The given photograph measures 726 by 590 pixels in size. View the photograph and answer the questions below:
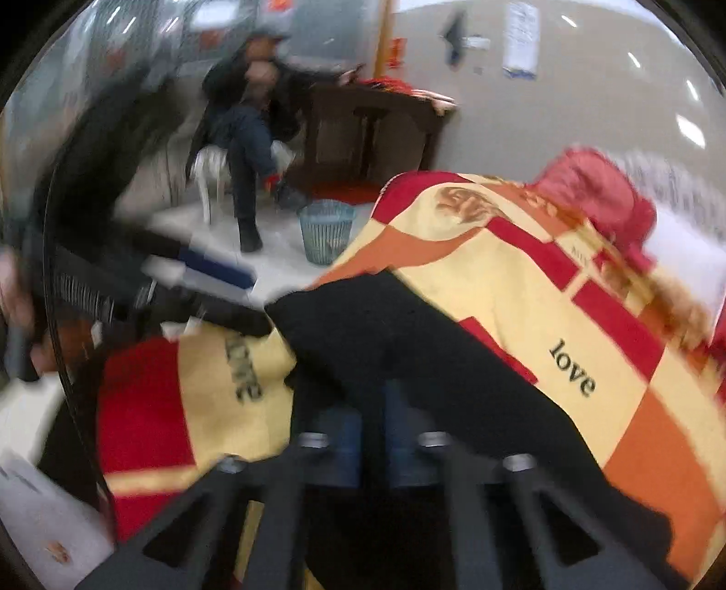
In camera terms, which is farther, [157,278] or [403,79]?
[403,79]

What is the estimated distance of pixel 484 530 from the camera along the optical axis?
40 millimetres

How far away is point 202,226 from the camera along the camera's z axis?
1462mm

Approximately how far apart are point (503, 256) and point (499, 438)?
204mm

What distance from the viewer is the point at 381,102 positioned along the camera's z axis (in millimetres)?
1311

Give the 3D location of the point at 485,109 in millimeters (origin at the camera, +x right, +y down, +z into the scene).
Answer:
(684, -1069, 1243)

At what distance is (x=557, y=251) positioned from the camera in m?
0.251

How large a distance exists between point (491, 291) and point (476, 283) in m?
0.017

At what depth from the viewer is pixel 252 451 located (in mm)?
121

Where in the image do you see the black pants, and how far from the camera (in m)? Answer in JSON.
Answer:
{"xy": [409, 346], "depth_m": 0.156}

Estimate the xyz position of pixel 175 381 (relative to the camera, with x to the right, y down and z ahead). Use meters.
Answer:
(-0.122, 0.054, 0.147)

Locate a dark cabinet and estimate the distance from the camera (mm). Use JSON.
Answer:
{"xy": [373, 135], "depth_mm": 2181}

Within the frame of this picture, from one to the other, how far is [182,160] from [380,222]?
196.8 cm

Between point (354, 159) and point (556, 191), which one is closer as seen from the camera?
point (556, 191)

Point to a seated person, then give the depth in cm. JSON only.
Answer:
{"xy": [254, 121], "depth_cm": 113.7}

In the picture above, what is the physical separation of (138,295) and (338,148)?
8.611ft

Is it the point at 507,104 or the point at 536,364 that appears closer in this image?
the point at 536,364

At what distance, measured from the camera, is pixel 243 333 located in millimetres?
119

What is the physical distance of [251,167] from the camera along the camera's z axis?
118.8cm

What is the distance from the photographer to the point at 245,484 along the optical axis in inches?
2.35
